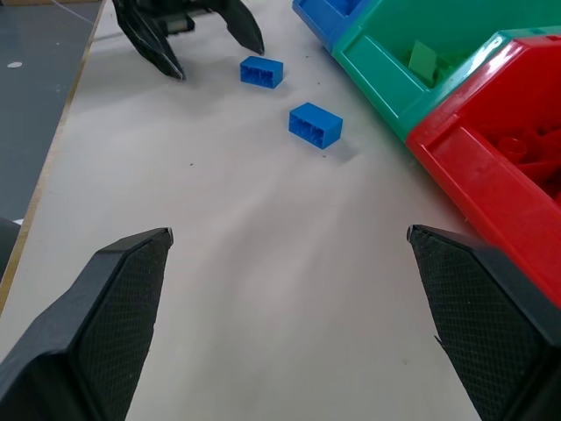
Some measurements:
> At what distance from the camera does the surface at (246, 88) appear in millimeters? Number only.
292
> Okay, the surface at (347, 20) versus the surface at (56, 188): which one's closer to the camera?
surface at (56, 188)
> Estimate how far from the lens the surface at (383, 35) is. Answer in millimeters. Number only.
257
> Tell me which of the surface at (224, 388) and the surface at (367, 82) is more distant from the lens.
surface at (367, 82)
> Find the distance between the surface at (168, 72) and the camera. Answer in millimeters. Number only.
283
